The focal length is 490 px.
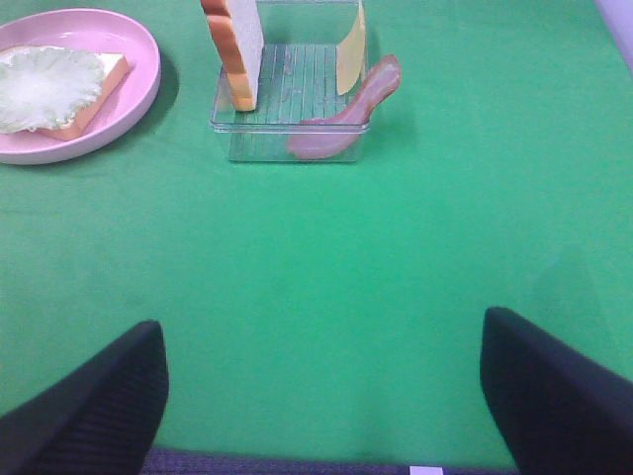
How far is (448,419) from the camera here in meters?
0.308

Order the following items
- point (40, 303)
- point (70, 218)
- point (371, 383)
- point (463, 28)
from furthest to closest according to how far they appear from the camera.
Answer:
point (463, 28) > point (70, 218) > point (40, 303) > point (371, 383)

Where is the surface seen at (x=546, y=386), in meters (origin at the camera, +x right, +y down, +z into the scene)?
(0.042, 0.031, 0.092)

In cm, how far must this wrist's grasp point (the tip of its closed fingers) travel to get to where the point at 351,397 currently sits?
21.3

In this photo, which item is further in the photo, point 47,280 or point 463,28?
point 463,28

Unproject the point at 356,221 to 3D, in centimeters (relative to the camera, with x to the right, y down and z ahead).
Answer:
(3.2, 0.1, 39.5)

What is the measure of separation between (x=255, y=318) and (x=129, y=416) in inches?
9.96

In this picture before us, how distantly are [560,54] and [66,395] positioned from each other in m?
0.555

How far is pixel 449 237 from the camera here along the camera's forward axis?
1.260 feet

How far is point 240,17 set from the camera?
1.389 feet

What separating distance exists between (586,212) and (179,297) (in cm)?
32.1

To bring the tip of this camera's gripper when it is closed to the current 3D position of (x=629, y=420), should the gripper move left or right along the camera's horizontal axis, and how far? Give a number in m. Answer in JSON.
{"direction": "right", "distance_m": 0.045}

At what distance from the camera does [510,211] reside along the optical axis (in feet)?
1.306

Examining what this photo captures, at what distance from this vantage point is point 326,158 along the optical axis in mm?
427

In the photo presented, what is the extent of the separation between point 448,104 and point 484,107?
0.033 metres

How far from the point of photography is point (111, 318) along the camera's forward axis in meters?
0.351

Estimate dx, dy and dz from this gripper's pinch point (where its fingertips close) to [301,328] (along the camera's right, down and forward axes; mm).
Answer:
(-11, 44, 223)

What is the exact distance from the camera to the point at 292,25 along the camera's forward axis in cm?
55.1

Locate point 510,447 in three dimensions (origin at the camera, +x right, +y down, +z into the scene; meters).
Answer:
(0.042, 0.049, 0.107)

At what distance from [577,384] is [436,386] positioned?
0.825 ft

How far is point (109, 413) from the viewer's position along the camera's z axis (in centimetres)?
9.0

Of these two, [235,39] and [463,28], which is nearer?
[235,39]

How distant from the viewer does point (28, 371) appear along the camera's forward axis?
33.0cm

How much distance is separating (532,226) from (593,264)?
0.050 metres

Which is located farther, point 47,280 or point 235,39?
point 235,39

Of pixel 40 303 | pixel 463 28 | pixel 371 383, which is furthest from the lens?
pixel 463 28

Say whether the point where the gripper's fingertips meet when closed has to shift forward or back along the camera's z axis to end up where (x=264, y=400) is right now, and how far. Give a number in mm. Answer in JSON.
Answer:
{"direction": "forward", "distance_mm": 196}
